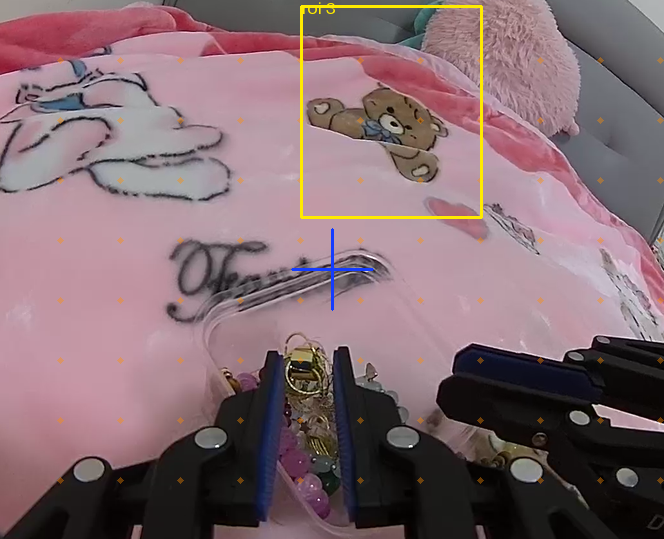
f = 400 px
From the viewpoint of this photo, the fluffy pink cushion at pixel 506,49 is 653 mm away.
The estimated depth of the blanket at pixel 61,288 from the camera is 170 mm.
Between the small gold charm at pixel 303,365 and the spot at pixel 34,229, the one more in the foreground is the small gold charm at pixel 303,365.
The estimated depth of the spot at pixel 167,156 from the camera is 271 mm.
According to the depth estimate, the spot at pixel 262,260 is 248 mm from the camera.
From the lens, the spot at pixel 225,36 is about 560 mm away.
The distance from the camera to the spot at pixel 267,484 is 72 mm.
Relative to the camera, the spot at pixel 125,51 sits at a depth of 438 mm.
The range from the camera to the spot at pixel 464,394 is 124 mm.
